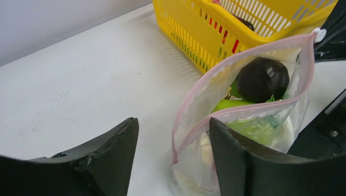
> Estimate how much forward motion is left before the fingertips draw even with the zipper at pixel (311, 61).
Roughly 7.3 cm
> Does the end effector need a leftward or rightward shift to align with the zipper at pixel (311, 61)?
Right
